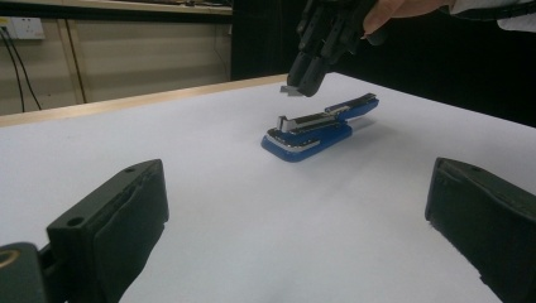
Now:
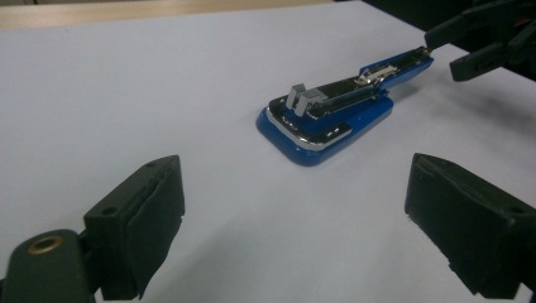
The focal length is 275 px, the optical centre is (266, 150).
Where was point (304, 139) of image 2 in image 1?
[289, 145]
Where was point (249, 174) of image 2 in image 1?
[258, 166]
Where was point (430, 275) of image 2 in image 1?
[370, 206]
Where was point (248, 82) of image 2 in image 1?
[254, 125]
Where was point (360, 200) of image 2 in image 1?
[327, 175]
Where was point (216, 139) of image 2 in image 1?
[238, 152]
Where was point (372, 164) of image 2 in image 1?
[336, 160]
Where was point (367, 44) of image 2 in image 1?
[337, 99]
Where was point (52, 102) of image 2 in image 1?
[144, 140]
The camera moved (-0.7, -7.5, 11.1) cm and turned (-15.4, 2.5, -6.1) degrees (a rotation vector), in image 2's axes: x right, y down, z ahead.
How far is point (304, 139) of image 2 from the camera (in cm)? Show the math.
In image 1: (289, 145)
Lens distortion: small
Without the rotation = (289, 145) rotated by (15.4, -2.5, 6.1) degrees = (282, 71)
Disparity in y = 71 - 139 = -68 px
Pixels from centre = 71 - 150 = -79 px
Depth = (focal length · move down - pixels from centre · move ahead) / disparity = (275 · (-7.5) - (-79) · 11.1) / (-68) = (-2062.5 - (-876.9)) / (-68) = -1185.6 / (-68) = 17.4 cm
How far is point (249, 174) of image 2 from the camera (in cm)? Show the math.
In image 1: (258, 166)
Lens distortion: small
Without the rotation = (258, 166) rotated by (15.4, -2.5, 6.1) degrees = (248, 90)
Disparity in y = 90 - 174 = -84 px
Pixels from centre = 90 - 150 = -60 px
Depth = (focal length · move down - pixels from centre · move ahead) / disparity = (275 · (-7.5) - (-60) · 11.1) / (-84) = (-2062.5 - (-666)) / (-84) = -1396.5 / (-84) = 16.6 cm
